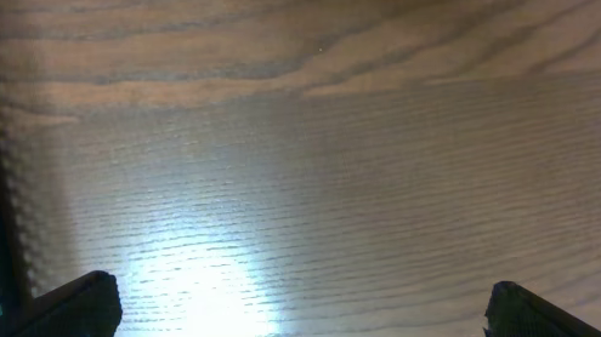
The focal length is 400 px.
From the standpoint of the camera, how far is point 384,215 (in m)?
0.257

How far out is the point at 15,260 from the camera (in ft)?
0.827

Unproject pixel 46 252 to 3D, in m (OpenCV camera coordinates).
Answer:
(-0.164, 0.054, 0.253)

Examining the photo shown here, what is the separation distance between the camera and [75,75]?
0.768 ft

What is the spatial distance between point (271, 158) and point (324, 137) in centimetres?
3.6

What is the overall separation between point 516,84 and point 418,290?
149 mm

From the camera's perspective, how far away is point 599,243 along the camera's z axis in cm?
26.7

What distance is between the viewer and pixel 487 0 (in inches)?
9.28

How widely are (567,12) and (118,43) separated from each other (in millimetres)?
273

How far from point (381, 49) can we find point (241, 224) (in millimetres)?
141

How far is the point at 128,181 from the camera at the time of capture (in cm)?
24.7

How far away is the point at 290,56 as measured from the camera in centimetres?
23.7

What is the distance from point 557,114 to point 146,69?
0.259 metres

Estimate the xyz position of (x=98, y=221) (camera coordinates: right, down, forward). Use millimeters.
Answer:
(-129, 34, 251)

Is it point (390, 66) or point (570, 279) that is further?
point (570, 279)

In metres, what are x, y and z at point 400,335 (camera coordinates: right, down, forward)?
(0.069, 0.116, 0.273)

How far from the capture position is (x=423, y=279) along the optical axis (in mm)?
267

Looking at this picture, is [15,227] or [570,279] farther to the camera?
[570,279]

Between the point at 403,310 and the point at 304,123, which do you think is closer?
the point at 304,123

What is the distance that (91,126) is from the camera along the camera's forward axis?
24.0 cm

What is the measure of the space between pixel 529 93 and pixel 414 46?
0.265 ft
